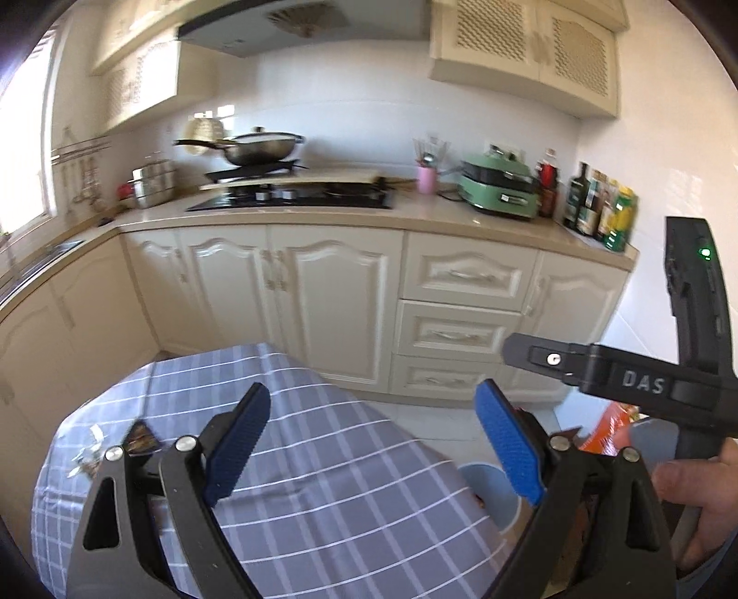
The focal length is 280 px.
Q: Estimate the real-world distance between the spot at pixel (x=304, y=249) and the spot at pixel (x=479, y=428). Use centimeters. Round it. Digits only.
A: 97
Q: Quick check: how far is the spot at pixel (x=421, y=430) from the spot at pixel (x=258, y=96) (centimeters)? Round it. Digits only.
A: 170
Q: The spot at pixel (x=480, y=316) vs the spot at pixel (x=258, y=96): is the first one farther from the camera? Answer yes or no.
A: no
Q: Is the spot at pixel (x=350, y=384) nearer to the camera than the spot at pixel (x=304, y=249), or the other way round?
A: spot at pixel (x=304, y=249)
Q: Please estimate how far the spot at pixel (x=480, y=316) lies from the spot at pixel (x=350, y=384). Use centimeters. Round it. Digits only.
A: 58
Q: At what distance from the camera does the spot at pixel (x=479, y=428) appear (centimeters)? Round it. Digits only.
A: 105
Q: Along the viewing direction, how far away is the spot at pixel (x=421, y=430) (centimeters)? Round it. Digits only.
A: 106
Q: How far into the scene is the spot at pixel (x=544, y=186), counting from the camera (centimeters)? Round it. Digits only.
A: 89
